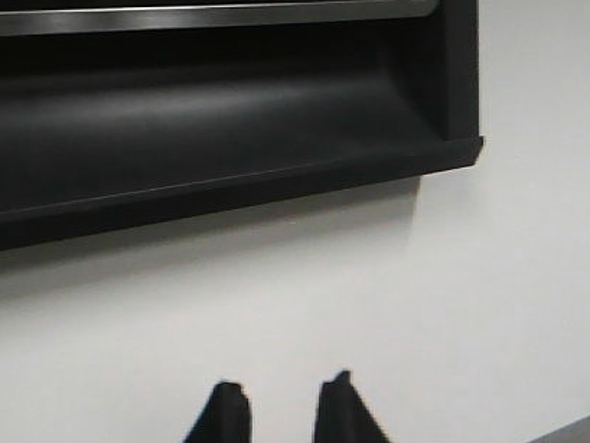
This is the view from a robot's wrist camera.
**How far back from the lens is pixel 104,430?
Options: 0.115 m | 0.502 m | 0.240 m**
0.502 m

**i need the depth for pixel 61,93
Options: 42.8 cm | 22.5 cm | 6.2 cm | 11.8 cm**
42.8 cm

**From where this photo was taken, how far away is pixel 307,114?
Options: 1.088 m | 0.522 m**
0.522 m

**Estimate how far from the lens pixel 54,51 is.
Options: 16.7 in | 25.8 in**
16.7 in

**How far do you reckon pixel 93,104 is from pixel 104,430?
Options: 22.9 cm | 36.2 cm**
22.9 cm

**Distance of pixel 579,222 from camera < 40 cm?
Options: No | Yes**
No

